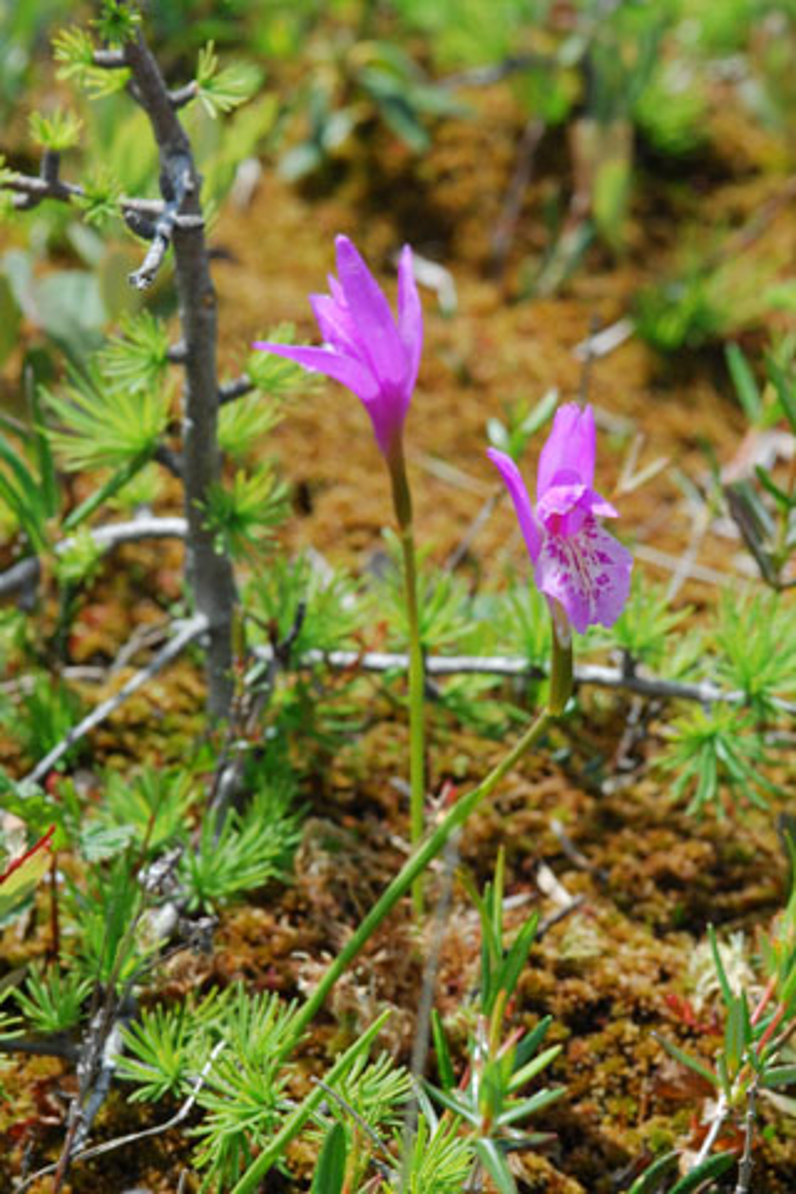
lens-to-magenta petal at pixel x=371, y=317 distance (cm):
37
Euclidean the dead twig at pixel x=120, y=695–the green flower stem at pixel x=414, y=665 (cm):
8
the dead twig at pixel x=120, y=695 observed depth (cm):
45
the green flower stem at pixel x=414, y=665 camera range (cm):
41
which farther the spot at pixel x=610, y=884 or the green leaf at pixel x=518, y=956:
spot at pixel x=610, y=884
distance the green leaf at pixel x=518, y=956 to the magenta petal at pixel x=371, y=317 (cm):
13
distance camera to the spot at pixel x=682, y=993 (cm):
45
